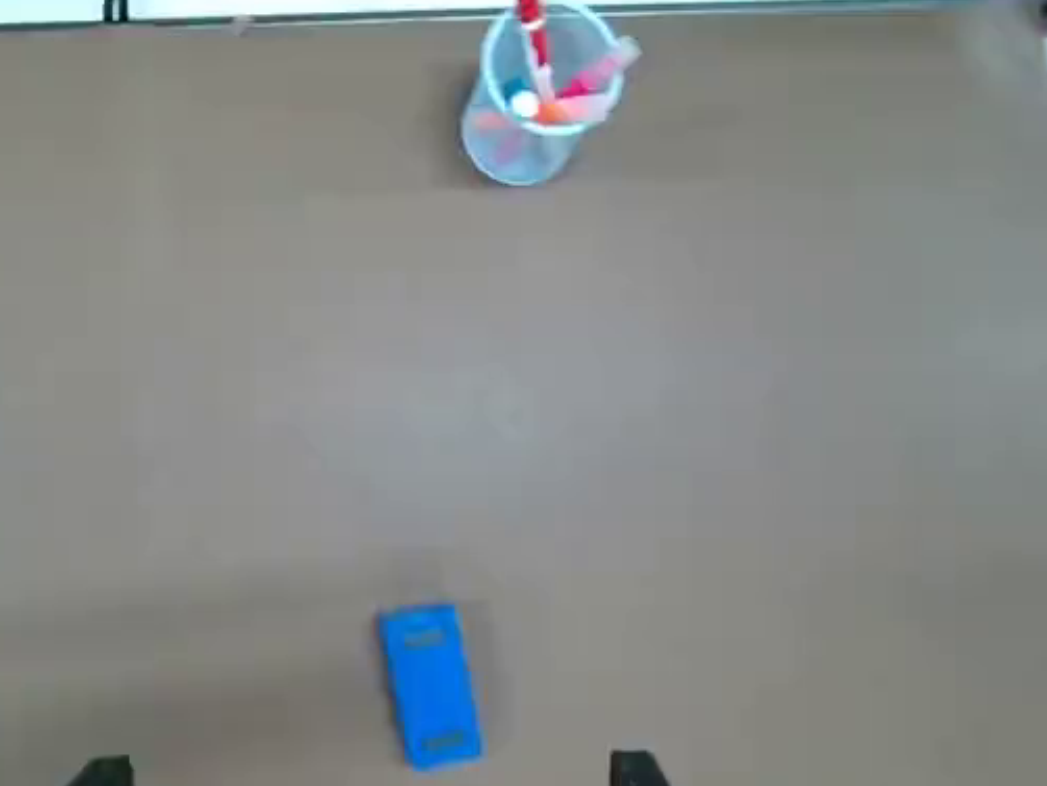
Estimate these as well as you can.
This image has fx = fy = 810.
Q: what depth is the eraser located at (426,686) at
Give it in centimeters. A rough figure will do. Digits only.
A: 56
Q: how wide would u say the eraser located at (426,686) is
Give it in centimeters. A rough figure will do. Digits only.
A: 6
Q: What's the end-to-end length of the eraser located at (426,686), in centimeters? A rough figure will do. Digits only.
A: 11
